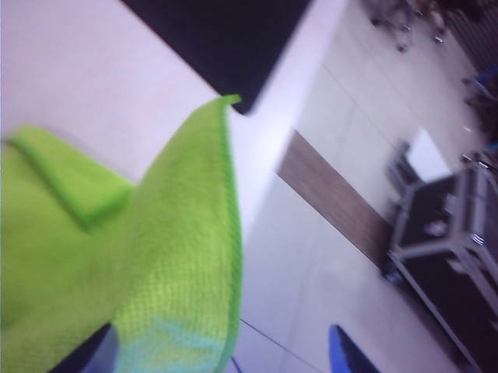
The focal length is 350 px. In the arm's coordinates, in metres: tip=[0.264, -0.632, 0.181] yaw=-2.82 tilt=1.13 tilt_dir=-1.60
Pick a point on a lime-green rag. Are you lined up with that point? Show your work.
Lime-green rag: pixel (101, 249)
Where the gripper would land if it went straight down: (171, 337)
Gap right in the image ≈ -0.009 m
Gap up in the image ≈ 0.052 m
Image right, in the arm's axes = (cos(yaw), sin(yaw)) = (cos(-2.82), sin(-2.82)) = (-0.949, -0.316)
Image up, in the arm's axes = (-sin(yaw), cos(yaw)) = (0.316, -0.949)
Move = gap right × image right + gap up × image up = -0.009 × (-0.949, -0.316) + 0.052 × (0.316, -0.949) = (0.025, -0.047) m
Target = tip + move = (0.264, -0.632) + (0.025, -0.047) = (0.289, -0.679) m
Length of the move = √(0.025² + (-0.047)²) = 0.053 m
Lined up (within 0.02 m)? 0.053 ≥ 0.02, so no
